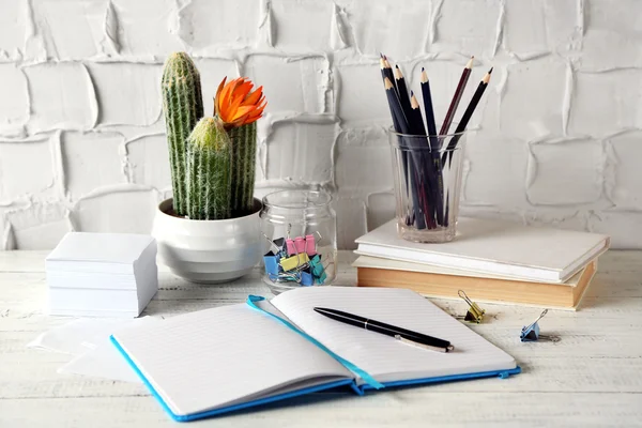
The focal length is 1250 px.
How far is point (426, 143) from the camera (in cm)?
130.5
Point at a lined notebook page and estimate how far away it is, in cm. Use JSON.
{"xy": [386, 347], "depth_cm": 113.3}
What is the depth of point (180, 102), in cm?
130.5
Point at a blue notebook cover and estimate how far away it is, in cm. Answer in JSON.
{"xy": [312, 390], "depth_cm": 106.4}
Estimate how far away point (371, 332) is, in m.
1.163
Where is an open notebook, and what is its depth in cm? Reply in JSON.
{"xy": [297, 351], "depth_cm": 110.4}
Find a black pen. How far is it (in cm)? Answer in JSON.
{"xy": [388, 330], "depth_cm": 115.6}
